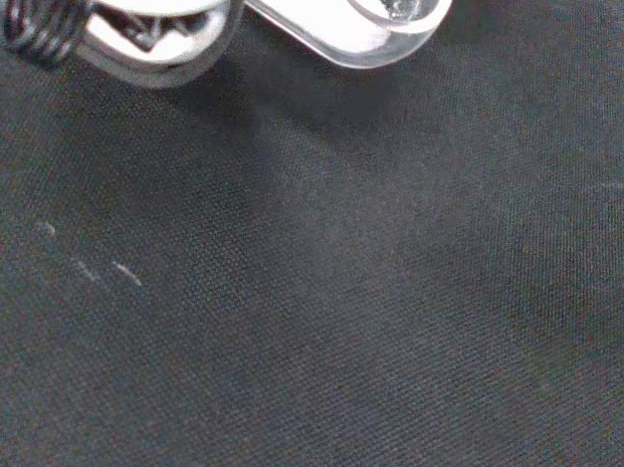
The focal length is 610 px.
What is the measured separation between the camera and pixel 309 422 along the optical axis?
100 millimetres

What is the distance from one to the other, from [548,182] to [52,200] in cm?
9.8

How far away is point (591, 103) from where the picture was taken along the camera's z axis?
0.14 meters

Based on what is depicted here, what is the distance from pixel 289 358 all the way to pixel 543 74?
0.303ft

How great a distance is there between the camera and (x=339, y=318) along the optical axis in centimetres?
10.8

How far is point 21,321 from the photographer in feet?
0.32

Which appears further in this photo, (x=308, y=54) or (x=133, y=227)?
(x=308, y=54)

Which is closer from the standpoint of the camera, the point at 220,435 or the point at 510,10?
the point at 220,435

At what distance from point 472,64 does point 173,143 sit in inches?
2.81

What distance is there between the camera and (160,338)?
0.10 meters

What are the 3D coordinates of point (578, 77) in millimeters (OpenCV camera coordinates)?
(63, -37, 147)

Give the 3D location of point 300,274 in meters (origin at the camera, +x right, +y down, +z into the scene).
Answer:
(-0.002, 0.007, 0.110)

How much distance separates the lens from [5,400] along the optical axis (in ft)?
0.30

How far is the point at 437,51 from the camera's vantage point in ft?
0.46

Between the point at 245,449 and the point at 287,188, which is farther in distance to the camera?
the point at 287,188

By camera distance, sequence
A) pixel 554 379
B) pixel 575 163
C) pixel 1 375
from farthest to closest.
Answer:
pixel 575 163 → pixel 554 379 → pixel 1 375

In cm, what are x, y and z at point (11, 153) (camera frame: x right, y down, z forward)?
(-5.2, -1.4, 10.7)

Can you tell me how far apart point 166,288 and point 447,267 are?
2.06 inches

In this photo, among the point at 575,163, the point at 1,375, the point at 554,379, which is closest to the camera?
the point at 1,375

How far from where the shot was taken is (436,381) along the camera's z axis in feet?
0.35

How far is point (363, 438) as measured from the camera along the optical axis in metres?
0.10

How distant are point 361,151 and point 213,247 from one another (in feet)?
0.12
